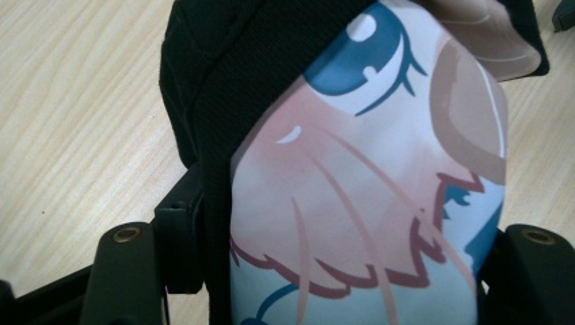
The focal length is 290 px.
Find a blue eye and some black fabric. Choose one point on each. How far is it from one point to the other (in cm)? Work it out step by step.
Blue eye: pixel (368, 57), depth ≈ 4.9 cm
Black fabric: pixel (240, 46), depth ≈ 5.4 cm
Gap across the image ≈ 2.3 cm
Depth gap = 5.4 - 4.9 = 0.5 cm
Distance = √(gap across the image² + depth gap²) = √(2.3² + 0.5²) = 2.4 cm
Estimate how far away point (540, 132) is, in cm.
14.6
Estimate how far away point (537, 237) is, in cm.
6.8
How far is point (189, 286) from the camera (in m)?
0.072
